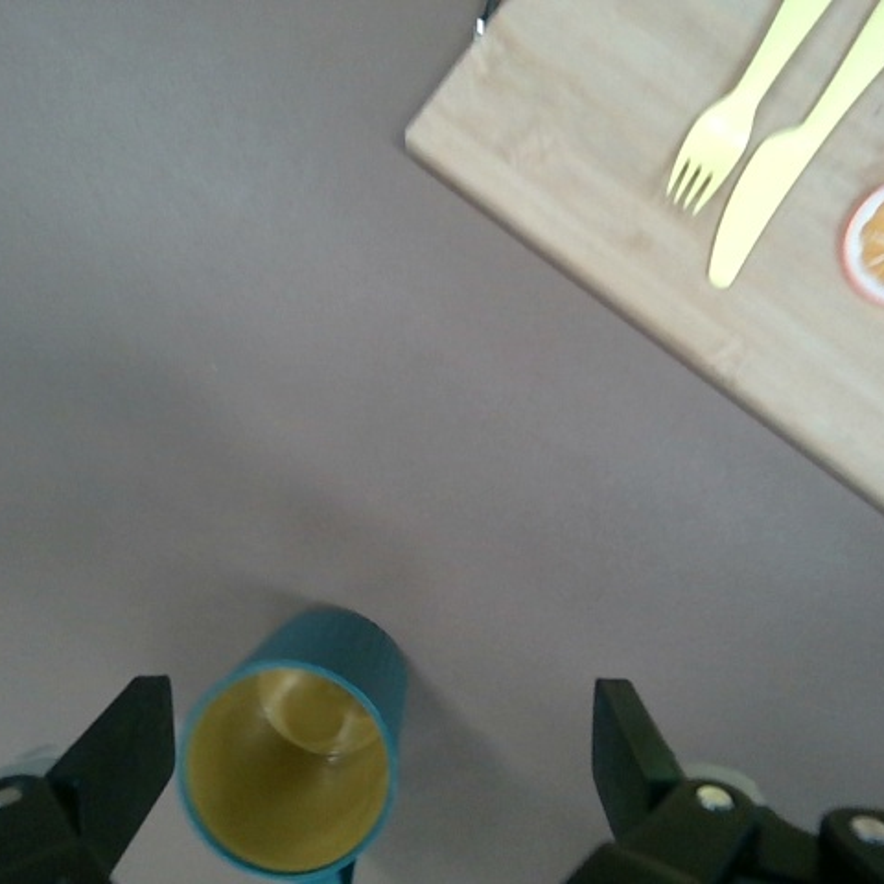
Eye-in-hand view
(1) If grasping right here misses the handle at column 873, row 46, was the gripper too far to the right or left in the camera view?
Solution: left
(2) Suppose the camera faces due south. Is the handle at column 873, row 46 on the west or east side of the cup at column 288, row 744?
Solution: west
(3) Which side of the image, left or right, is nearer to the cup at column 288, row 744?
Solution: left
